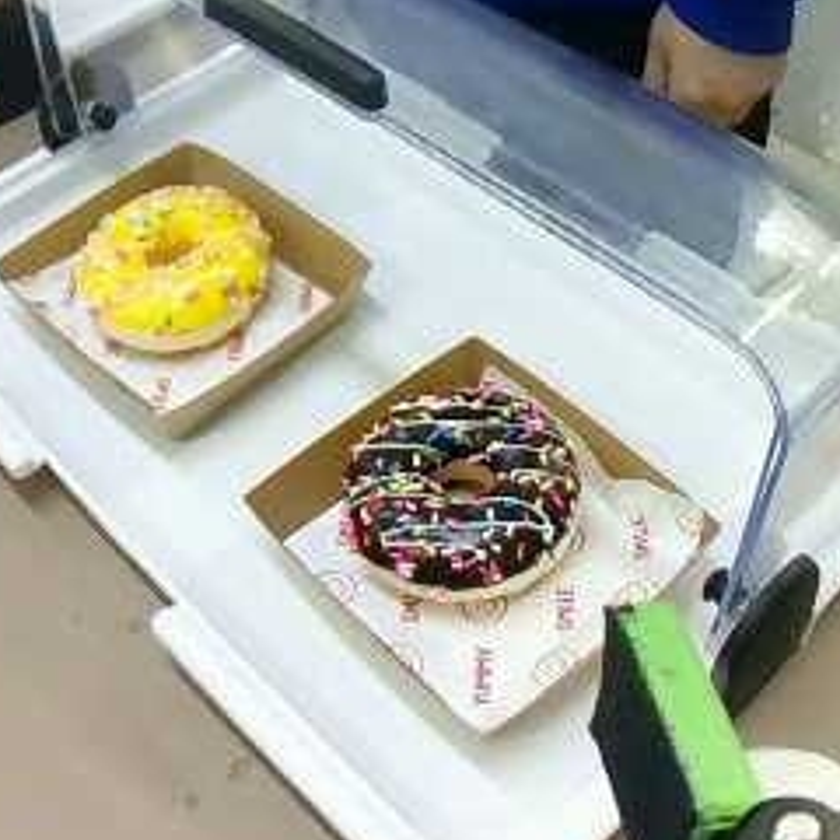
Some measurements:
Operator: I'm curious, is the yellow donut at (173, 267) wider than 2 inches?
a) No b) Yes
Robot: b) Yes
Operator: Tell me if the yellow donut at (173, 267) is up or down from the dark donut at (467, 477) in this photo.
a) up b) down
Robot: a) up
Operator: If the small brown cardboard tray at (180, 390) stays put, which way does the dark donut at (467, 477) go to reach it, right or left?
a) left b) right
Robot: a) left
Operator: Across the image, toward the dark donut at (467, 477), which way does the yellow donut at (173, 267) need to go? Left or right?
a) right b) left
Robot: a) right
Operator: Is the dark donut at (467, 477) narrow enough to fit between the fingers when they open to 8 inches?
a) Yes b) No
Robot: a) Yes
